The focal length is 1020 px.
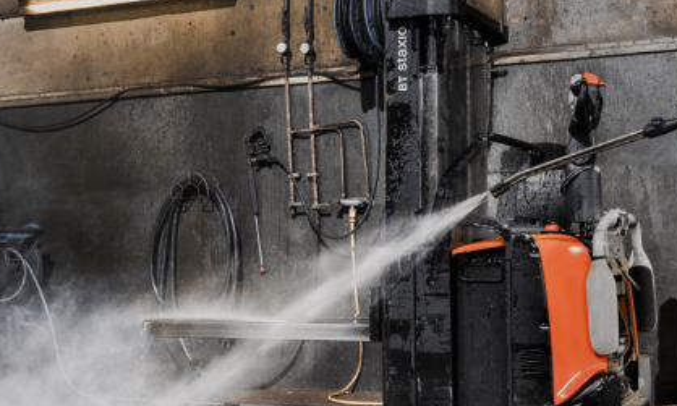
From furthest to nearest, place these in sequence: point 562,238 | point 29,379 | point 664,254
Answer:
1. point 29,379
2. point 664,254
3. point 562,238

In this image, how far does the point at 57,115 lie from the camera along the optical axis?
7538 mm

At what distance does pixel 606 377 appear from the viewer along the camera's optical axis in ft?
13.1

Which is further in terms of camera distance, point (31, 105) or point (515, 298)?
point (31, 105)

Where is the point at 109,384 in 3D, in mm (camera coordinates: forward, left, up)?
(6901, 1457, -1155)

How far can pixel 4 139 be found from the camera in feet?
25.4

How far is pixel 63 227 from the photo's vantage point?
749cm

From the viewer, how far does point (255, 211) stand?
676 cm

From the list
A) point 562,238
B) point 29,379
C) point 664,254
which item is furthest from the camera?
point 29,379

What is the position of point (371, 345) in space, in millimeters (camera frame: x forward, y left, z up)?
(6314, -213, -860)

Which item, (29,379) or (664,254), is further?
(29,379)

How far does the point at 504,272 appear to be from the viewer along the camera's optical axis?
4.15 meters

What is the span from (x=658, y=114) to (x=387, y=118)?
1930mm

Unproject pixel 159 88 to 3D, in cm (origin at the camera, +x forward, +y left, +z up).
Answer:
(714, 122, 80)

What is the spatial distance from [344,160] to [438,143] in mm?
2075

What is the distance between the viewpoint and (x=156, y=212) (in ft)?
23.4

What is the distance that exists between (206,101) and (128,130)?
2.14ft

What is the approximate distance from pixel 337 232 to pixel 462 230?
2181mm

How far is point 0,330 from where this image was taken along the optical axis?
6840 mm

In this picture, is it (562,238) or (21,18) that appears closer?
(562,238)

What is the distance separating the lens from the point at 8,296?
6903 millimetres

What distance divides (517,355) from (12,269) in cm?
405

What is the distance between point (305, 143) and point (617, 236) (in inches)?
109
